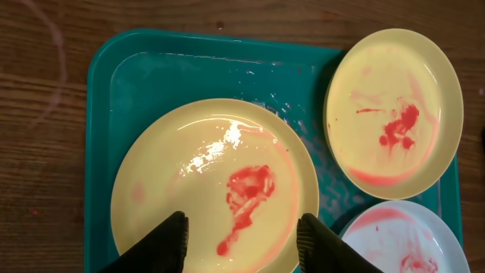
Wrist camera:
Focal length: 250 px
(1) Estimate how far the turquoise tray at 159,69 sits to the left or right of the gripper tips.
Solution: For the turquoise tray at 159,69: 7.7 cm to the left.
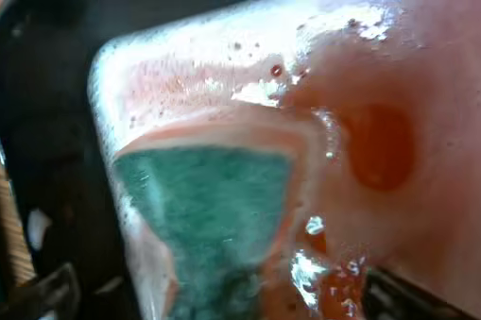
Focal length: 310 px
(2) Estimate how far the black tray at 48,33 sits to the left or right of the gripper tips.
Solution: For the black tray at 48,33: 4.7 cm to the left.
